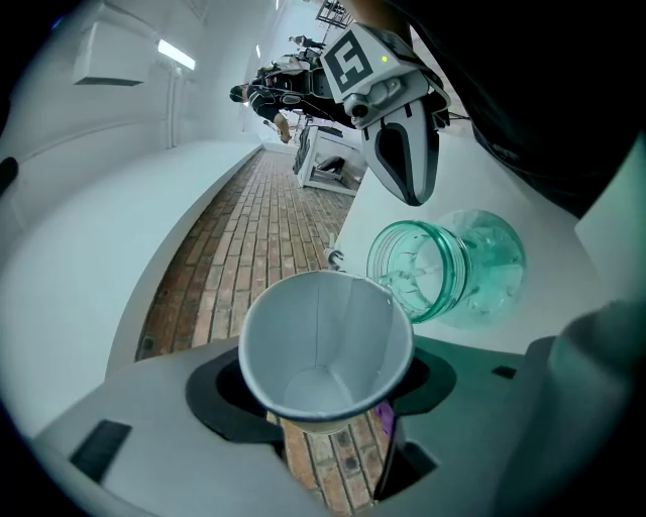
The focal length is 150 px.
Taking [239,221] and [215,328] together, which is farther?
[239,221]

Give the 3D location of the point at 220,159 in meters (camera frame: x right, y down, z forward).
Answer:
(-1.068, -1.040, 1.289)

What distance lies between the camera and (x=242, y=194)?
107.5cm

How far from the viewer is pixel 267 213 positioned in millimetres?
949

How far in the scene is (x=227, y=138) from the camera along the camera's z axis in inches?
114.12

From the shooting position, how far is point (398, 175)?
0.456 ft

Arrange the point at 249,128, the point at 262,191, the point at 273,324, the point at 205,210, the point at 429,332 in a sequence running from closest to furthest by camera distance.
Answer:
the point at 273,324 < the point at 429,332 < the point at 205,210 < the point at 262,191 < the point at 249,128

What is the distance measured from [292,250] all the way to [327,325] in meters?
0.659

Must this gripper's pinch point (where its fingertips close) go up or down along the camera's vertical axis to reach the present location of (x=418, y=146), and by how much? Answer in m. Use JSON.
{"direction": "up", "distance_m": 0.150}

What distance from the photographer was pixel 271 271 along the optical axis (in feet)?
2.021

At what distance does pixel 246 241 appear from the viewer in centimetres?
70.2

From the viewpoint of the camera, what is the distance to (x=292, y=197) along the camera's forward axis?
4.102 feet

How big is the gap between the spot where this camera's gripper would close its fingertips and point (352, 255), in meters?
0.465

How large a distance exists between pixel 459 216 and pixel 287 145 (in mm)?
4370

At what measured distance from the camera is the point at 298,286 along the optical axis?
0.327ft

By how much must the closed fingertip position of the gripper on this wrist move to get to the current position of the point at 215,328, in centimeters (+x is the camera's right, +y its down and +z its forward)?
(-32.9, 16.8, 27.5)

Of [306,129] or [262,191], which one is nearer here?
[262,191]

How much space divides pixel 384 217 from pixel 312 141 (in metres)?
1.317

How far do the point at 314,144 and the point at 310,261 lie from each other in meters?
1.212

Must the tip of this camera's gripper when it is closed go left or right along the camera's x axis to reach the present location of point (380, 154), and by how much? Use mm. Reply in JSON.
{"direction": "right", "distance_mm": 60}

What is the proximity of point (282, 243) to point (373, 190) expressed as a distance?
50.2 cm

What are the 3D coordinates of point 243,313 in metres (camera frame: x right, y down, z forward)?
(-0.252, 0.188, 0.452)

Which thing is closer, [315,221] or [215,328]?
[215,328]

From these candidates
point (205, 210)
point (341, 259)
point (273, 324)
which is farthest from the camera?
point (205, 210)

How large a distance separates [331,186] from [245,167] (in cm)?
114.8

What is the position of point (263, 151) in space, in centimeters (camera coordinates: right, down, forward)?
(-128.9, -237.7, 295.1)

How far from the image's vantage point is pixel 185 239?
0.590 meters
